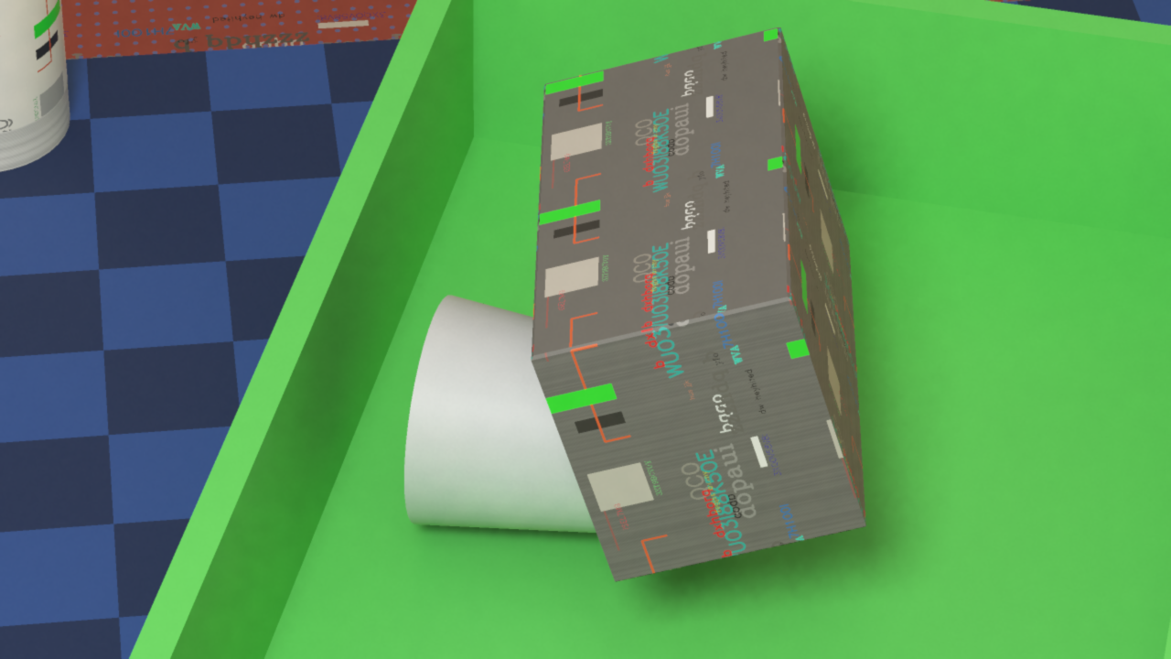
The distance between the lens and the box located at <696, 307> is 104 cm.
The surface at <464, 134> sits 130 cm from the camera.
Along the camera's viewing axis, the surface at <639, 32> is 127 cm out.
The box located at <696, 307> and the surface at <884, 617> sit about 15 cm from each other.
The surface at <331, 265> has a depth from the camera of 115 cm.
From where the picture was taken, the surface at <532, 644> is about 113 cm away.
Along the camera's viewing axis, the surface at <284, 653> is 113 cm out.
